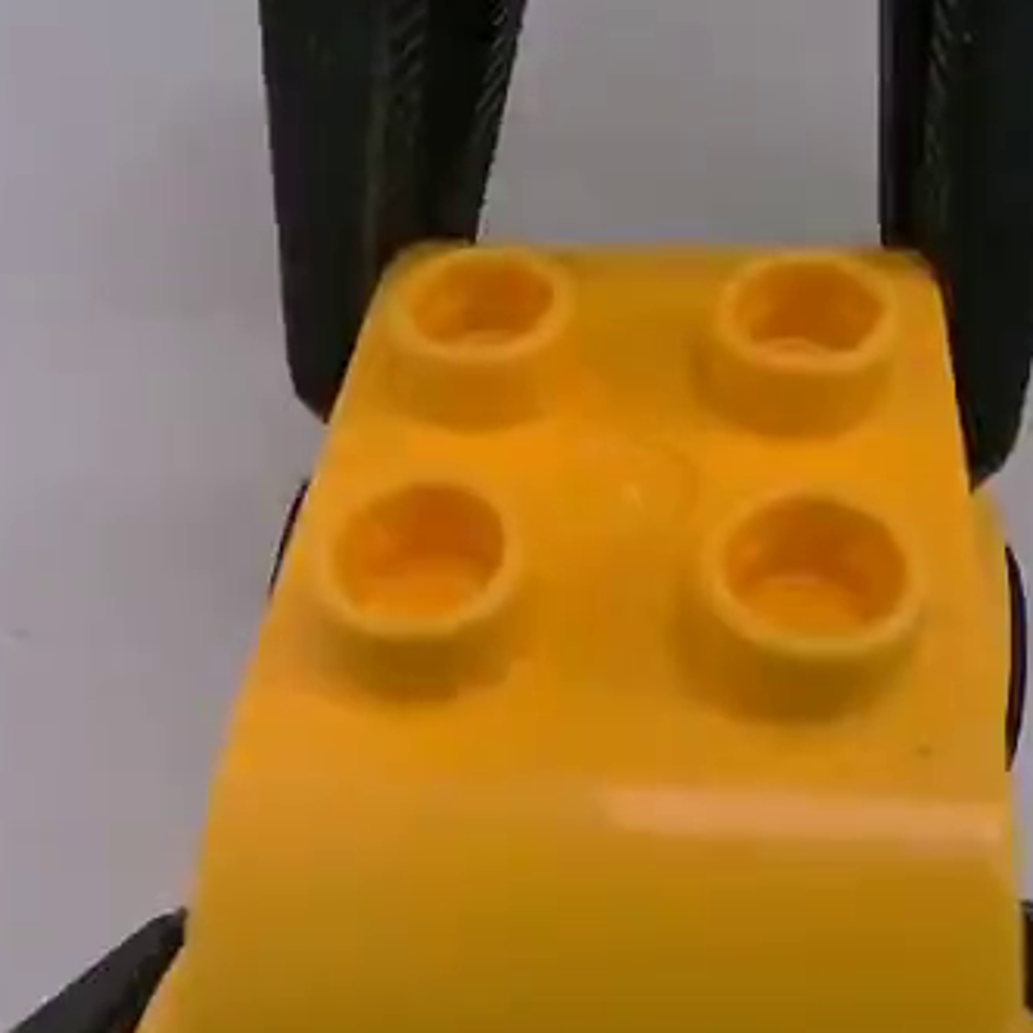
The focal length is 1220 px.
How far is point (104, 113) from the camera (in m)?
0.185
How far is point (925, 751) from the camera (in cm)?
5.3
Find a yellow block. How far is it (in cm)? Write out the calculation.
Pixel: (602, 956)
Endpoints: (225, 757), (1003, 757)
Size in pixels = 1003 - 225 = 778 px
True size: about 3.4 cm
Distance = focal length * true size / size in pixels = 1220 * 3.4 / 778 = 5.3 cm
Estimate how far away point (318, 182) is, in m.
0.077
